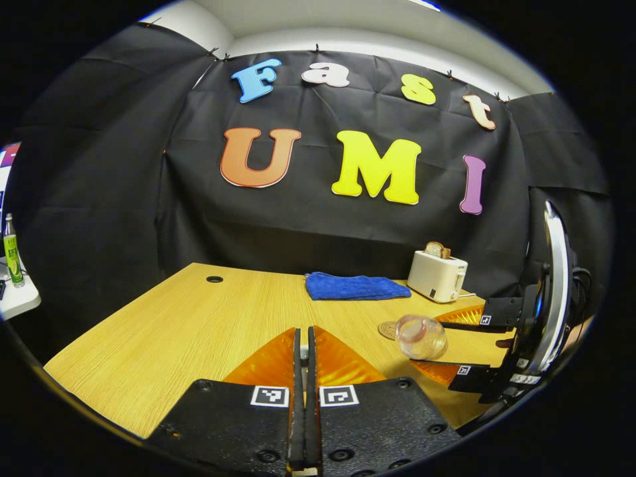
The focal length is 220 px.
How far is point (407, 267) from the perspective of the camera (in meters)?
0.773

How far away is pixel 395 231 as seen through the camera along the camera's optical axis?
74.7 cm

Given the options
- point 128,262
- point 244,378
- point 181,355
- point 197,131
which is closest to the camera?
point 244,378

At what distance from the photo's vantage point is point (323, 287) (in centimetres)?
59.1

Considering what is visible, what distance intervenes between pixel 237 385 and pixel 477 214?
102.4 cm

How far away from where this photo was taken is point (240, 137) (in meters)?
0.703

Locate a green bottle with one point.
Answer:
[10, 252]

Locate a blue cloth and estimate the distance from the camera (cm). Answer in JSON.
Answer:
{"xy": [351, 286], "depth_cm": 61.4}

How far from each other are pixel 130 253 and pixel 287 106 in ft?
2.971

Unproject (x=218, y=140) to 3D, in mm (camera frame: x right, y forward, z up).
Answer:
(-388, 695, 448)

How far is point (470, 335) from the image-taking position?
1.189 ft

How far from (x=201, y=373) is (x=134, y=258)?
2.167 feet

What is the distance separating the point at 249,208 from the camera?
28.41 inches

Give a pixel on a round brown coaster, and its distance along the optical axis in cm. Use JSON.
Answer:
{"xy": [389, 330], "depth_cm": 40.9}

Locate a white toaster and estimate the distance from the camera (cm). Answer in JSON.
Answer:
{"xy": [437, 275], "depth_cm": 57.9}

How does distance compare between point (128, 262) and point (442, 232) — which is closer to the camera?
point (128, 262)

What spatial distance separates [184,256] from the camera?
74.5cm

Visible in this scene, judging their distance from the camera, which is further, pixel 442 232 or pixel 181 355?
pixel 442 232

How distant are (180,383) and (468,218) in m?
1.063

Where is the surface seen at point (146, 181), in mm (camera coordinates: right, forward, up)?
(-657, 592, 256)

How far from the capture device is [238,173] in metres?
0.713
